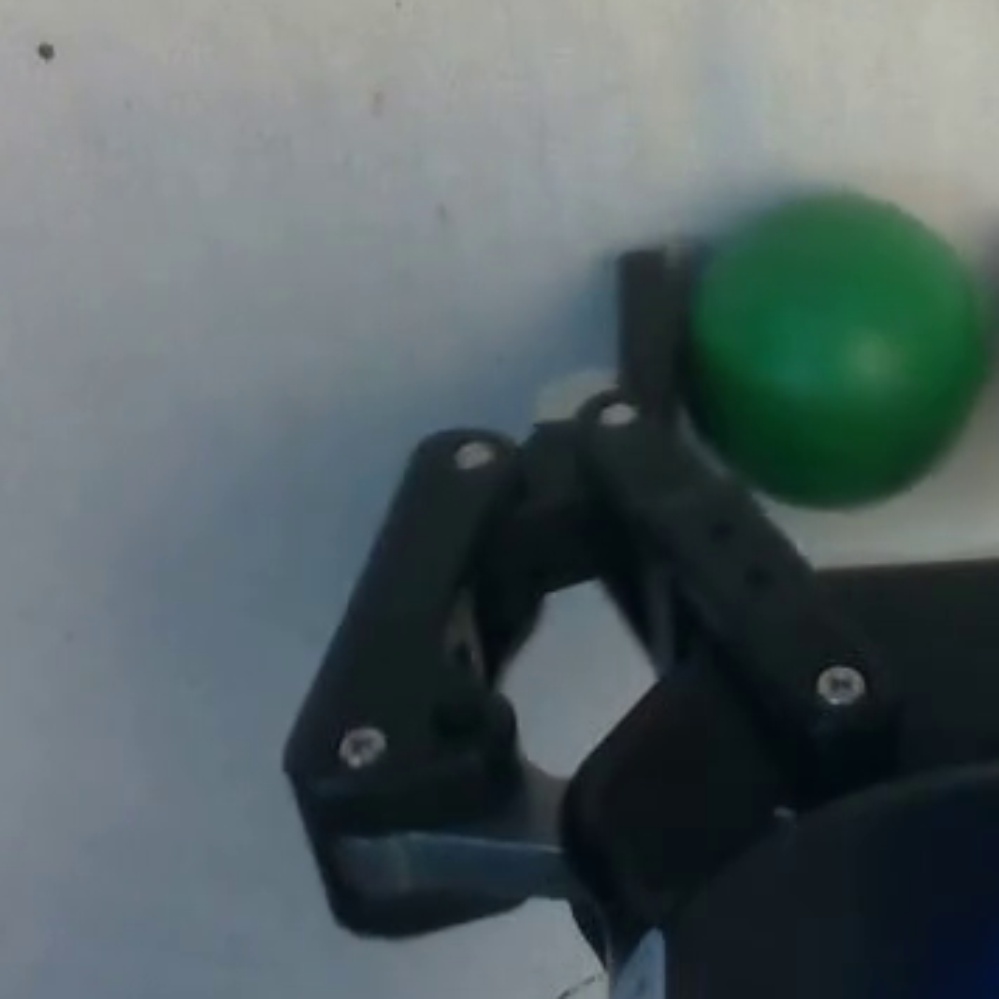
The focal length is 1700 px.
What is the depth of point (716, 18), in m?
0.231
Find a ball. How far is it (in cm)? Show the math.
Location: (840, 346)
Edges: (837, 195), (837, 506)
Size in pixels = 506 - 195 = 311 px
True size: about 4.4 cm
Distance from the camera = focal length * true size / size in pixels = 1700 * 4.4 / 311 = 24.1 cm
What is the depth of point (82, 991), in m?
0.355
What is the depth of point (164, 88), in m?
0.232
